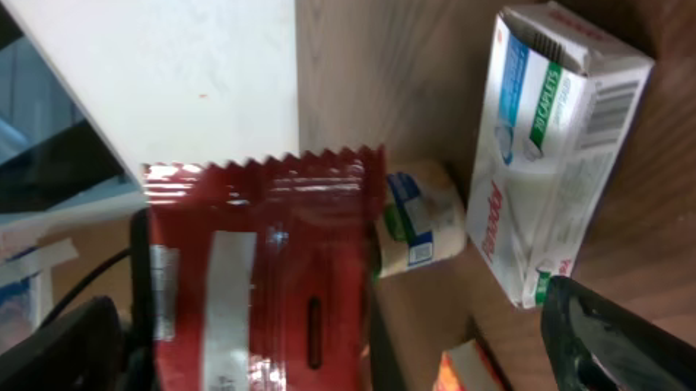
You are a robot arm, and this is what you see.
Question: Determine whether the red snack bar seen at (x=260, y=223) is within 0.04 m of the end-effector fingertips.
A: No
B: Yes
Answer: B

Question: How should the jaws travel relative to themselves to get to the white Panadol box seen at (x=568, y=75)?
A: 0.075 m right; 0.034 m up; 0.068 m forward
B: 0.075 m right; 0.034 m down; 0.068 m forward
C: 0.075 m left; 0.034 m up; 0.068 m forward
D: 0.075 m left; 0.034 m down; 0.068 m forward
Answer: A

